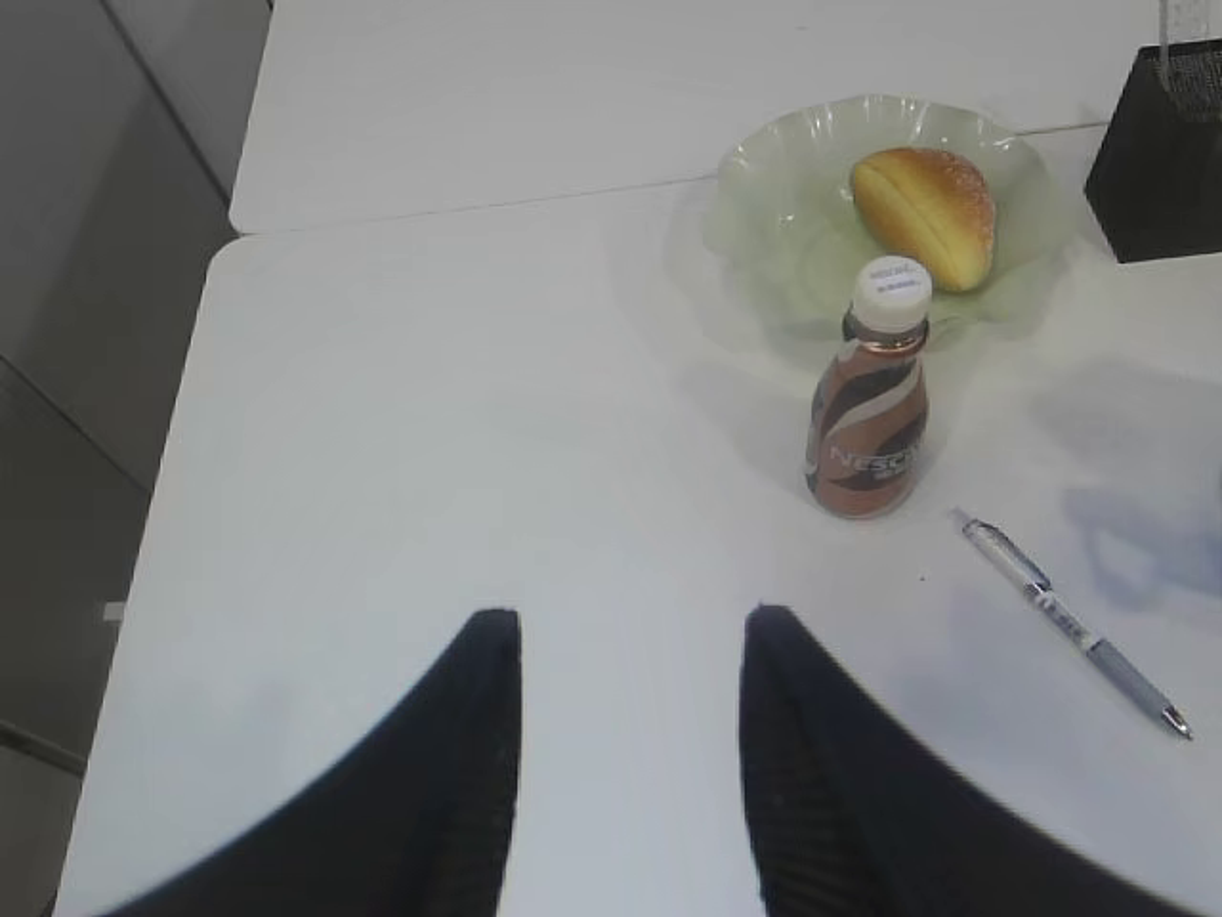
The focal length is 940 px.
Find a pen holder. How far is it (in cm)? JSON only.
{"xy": [1165, 153], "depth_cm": 53.7}
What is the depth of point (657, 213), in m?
0.673
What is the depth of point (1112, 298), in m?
0.584
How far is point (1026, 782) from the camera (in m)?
0.433
